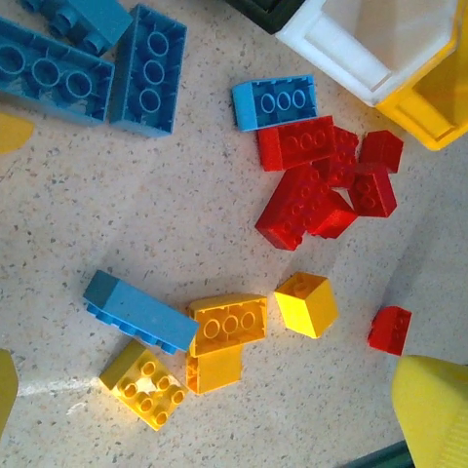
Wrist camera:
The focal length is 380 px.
<question>Which side of the blue brick seen at x=18, y=65 is the blue lego seen at x=122, y=306 on, right or left?</question>
<answer>right</answer>
<question>The arm nudges the yellow block seen at x=136, y=377 directly toward the blue brick seen at x=18, y=65. In which image direction does the yellow block seen at x=136, y=377 move, right or left?</question>
<answer>left</answer>
<question>Where would the blue lego seen at x=122, y=306 land, bottom or top, once the image is given a quarter-turn counterclockwise?</question>
<answer>bottom</answer>
<question>Suppose the yellow block seen at x=136, y=377 gets bumped leftward in the photo. Does that move it toward the centre?</question>
<answer>no</answer>
